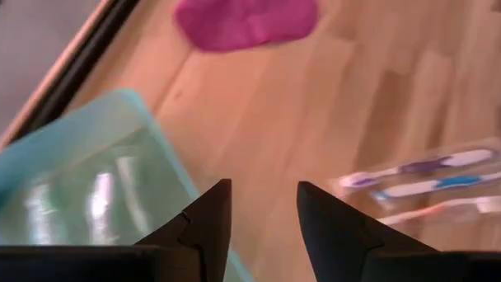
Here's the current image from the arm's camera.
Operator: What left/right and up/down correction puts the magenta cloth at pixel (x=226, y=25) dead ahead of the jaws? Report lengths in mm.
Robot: left by 30 millimeters and up by 89 millimeters
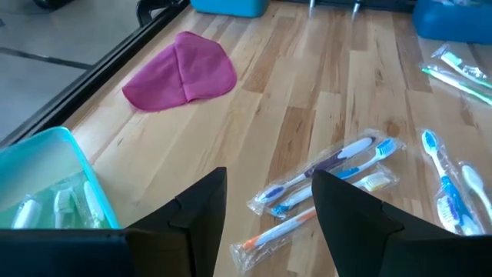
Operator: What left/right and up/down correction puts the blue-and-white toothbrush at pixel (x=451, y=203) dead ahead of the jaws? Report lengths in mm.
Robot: right by 210 millimeters and down by 100 millimeters
